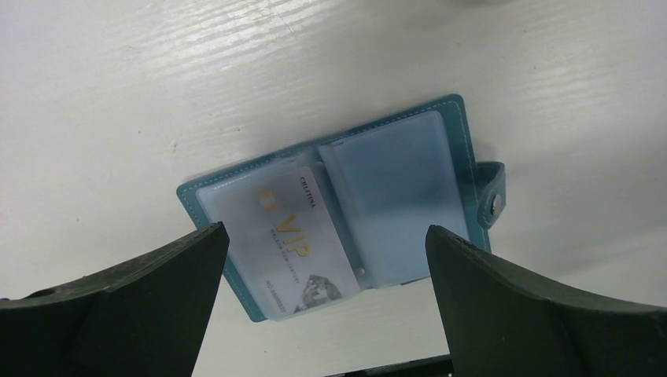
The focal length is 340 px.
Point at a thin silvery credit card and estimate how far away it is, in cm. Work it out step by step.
Location: (288, 257)
Edge pixels: (232, 260), (330, 220)
Size in pixels = √((330 − 232)² + (260 − 220)²) = 106 px
Physical size ≈ 6.2 cm
Distance from the camera = focal length × physical size ÷ size in pixels = 340 × 6.2 ÷ 106 = 19.9 cm
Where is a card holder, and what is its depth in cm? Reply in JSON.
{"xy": [327, 207], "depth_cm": 18.4}
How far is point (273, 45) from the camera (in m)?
0.161
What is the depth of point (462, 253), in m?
0.106
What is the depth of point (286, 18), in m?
0.156
